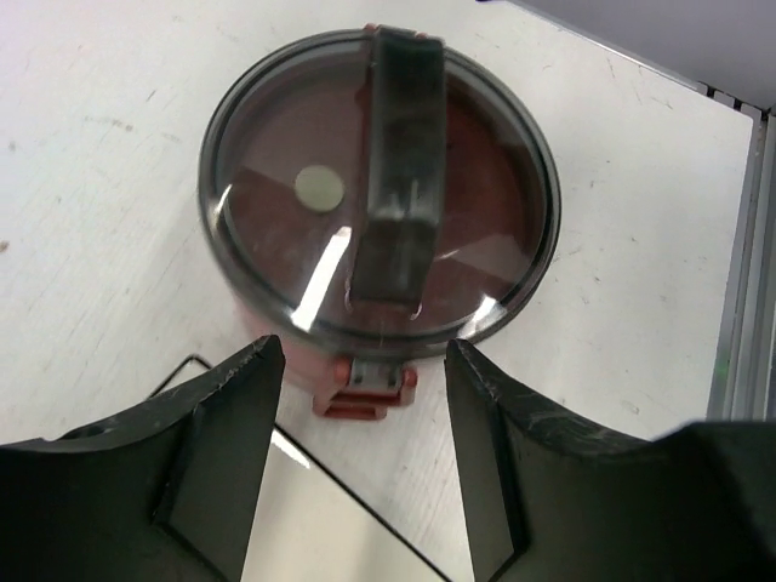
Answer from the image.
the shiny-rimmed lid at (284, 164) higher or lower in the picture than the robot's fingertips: Higher.
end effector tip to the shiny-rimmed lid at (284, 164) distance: 8.1 cm.
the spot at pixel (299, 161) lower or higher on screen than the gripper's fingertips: Higher.
